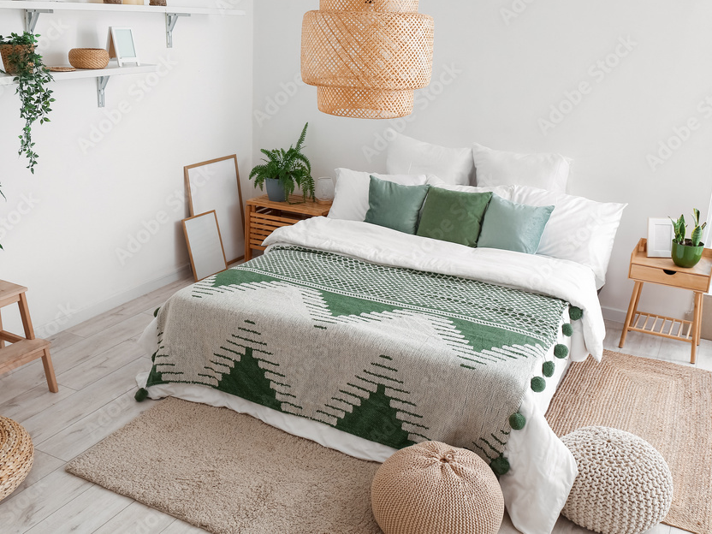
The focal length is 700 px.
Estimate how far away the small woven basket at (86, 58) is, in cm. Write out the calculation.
Edges: (68, 58), (109, 58)
Actual size ≈ 20.3 cm
Size in the image = 109 − 68 = 41 px
Depth = focal length × actual size / size in the image = 700 × 20.3 / 41 = 346.6 cm
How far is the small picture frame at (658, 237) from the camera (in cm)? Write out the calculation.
Edges: (661, 217), (659, 257)
Actual size ≈ 22.6 cm
Size in the image = √((661 − 659)² + (257 − 217)²) = 40 px
Depth = focal length × actual size / size in the image = 700 × 22.6 / 40 = 395.5 cm
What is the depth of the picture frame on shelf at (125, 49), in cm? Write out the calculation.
Edges: (112, 26), (121, 66)
Actual size ≈ 22.4 cm
Size in the image = √((121 − 112)² + (66 − 26)²) = 41 px
Depth = focal length × actual size / size in the image = 700 × 22.4 / 41 = 382.4 cm
